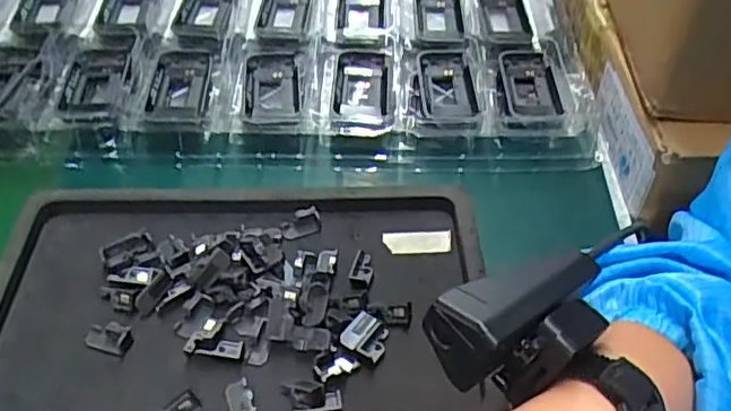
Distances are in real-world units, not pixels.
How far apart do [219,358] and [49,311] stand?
0.094 metres

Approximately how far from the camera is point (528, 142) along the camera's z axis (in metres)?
0.425

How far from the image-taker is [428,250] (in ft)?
1.211

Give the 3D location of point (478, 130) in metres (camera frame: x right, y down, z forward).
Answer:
(0.074, -0.049, 0.423)

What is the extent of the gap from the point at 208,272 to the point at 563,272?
0.176 meters

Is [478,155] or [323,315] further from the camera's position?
[478,155]

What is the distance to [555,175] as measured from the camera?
428mm

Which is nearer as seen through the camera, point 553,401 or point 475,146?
point 553,401

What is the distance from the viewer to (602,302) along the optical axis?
281 mm

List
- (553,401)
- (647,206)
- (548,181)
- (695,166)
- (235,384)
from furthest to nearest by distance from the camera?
1. (548,181)
2. (647,206)
3. (695,166)
4. (235,384)
5. (553,401)

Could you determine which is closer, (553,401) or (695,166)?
(553,401)

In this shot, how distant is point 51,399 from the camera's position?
0.301m

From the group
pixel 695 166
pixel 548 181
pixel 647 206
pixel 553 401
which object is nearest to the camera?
pixel 553 401

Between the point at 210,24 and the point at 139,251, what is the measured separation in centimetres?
21.4

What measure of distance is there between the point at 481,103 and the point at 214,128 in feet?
0.597

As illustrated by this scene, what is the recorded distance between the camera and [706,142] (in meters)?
0.359

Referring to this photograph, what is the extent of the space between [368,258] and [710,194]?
17.5cm

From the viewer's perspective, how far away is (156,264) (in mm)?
343

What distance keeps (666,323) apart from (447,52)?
28.9cm

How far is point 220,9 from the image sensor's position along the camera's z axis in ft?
1.667

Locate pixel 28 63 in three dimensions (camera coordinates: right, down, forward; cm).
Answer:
(-22.4, -9.4, 46.3)

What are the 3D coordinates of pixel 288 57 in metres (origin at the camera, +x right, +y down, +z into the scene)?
(-0.053, -0.104, 0.472)

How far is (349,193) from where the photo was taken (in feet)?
1.246
